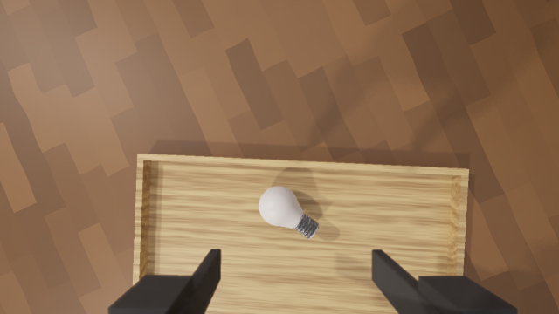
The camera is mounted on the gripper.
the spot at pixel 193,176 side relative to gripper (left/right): Left.
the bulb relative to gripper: Left: 0.3 centimetres, up: 1.5 centimetres, forward: 4.3 centimetres.
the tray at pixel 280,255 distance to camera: 18.5 centimetres.
